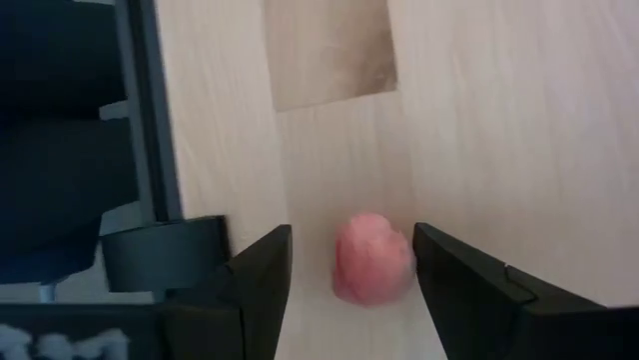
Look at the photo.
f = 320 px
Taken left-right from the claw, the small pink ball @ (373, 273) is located 0.005 metres right.
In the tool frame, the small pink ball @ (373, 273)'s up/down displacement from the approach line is 0.003 metres down.
